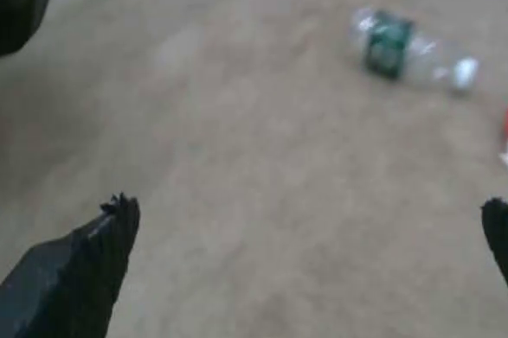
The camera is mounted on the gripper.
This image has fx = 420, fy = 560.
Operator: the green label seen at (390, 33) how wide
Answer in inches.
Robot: 2.2
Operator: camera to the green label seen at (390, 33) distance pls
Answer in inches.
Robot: 22.4
